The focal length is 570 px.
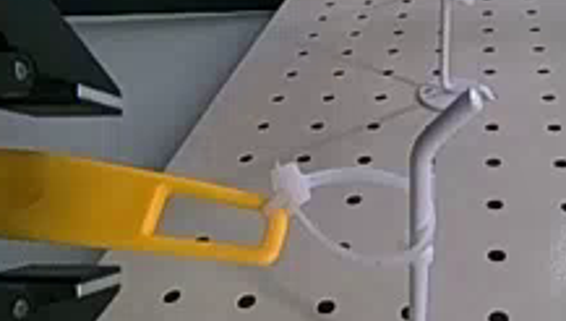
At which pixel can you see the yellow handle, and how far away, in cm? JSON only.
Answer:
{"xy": [87, 204], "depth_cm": 12.5}

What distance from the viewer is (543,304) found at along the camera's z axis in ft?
0.57

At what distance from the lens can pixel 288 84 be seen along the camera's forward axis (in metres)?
0.33

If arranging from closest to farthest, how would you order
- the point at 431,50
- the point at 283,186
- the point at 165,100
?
the point at 283,186
the point at 431,50
the point at 165,100

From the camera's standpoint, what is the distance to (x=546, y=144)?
24.4 cm

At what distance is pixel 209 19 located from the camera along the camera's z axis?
1.718 feet

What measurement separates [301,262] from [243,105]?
132 millimetres

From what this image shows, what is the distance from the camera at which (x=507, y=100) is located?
0.917 feet

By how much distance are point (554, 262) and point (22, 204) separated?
16.5 centimetres

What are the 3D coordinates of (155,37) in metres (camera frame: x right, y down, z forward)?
(-0.107, -0.105, 0.508)

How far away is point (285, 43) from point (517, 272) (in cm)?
24.1

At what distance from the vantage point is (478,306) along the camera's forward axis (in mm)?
180

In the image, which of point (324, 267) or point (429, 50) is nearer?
point (324, 267)

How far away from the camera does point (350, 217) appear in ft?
0.75

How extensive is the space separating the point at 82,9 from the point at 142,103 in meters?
0.21

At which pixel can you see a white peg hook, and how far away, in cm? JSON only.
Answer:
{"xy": [421, 277], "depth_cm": 12.6}

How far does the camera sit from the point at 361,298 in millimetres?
192

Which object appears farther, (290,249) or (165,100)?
(165,100)

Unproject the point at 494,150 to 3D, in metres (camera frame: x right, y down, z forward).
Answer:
(0.096, -0.005, 0.247)
